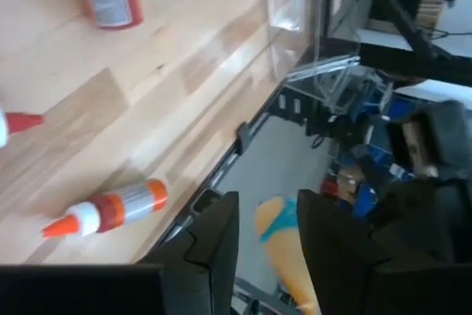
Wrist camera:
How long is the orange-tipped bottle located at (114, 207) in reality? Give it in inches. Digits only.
4.7
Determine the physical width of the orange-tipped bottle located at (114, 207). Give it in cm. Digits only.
3.2
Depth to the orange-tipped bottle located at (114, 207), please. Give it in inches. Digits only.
10.5
